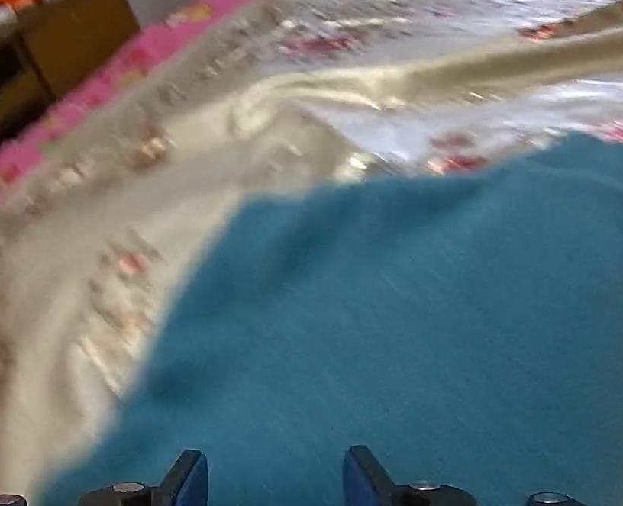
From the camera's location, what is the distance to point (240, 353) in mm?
222

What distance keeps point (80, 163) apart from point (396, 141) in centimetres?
35.4

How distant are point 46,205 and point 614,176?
0.492m

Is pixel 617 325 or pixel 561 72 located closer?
pixel 617 325

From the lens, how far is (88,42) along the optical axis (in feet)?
4.194

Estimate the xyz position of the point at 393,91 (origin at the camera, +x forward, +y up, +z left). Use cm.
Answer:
(49.0, 14.4, -7.3)

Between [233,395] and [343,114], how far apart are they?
0.316m

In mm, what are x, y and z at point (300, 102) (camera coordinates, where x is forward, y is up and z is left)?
(495, 134, 9)

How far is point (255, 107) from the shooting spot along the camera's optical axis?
20.21 inches

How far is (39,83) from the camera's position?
1194 millimetres

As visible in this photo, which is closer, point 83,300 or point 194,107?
point 83,300

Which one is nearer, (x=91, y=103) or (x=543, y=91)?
(x=543, y=91)

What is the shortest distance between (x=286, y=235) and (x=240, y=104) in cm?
29.7

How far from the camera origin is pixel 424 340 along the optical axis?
195mm

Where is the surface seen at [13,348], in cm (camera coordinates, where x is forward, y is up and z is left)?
(36.2, -6.3, 21.1)

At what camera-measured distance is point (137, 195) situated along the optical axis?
460mm

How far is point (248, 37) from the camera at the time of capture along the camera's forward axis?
2.470 feet

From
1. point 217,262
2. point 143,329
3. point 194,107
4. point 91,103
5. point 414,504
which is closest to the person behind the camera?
point 414,504

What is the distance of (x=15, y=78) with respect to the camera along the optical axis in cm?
115.2

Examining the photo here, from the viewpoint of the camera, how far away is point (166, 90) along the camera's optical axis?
693 mm

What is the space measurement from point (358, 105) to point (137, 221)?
21.1 cm

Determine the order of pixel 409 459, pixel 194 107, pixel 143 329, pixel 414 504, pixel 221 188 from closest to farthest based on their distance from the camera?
pixel 414 504, pixel 409 459, pixel 143 329, pixel 221 188, pixel 194 107

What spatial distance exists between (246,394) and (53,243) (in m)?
0.313
